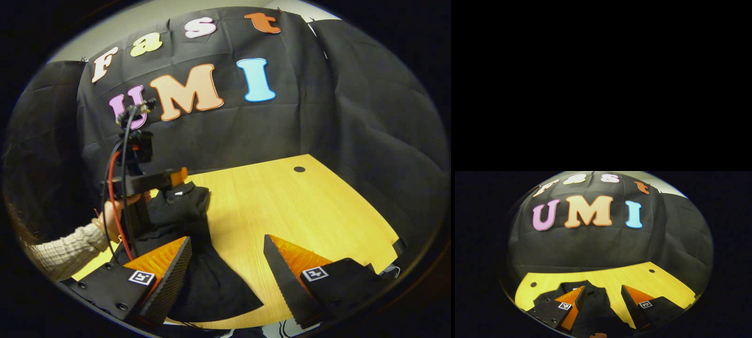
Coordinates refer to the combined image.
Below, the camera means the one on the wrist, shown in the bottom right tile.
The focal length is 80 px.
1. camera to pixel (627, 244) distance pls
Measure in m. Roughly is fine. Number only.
0.59
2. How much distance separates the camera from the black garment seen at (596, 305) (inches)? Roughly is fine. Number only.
9
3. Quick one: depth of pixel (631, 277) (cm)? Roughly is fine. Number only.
43
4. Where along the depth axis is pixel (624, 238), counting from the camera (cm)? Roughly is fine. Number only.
57
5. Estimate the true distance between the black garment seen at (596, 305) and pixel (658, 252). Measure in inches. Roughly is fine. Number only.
37
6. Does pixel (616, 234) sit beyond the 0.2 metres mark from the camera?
yes
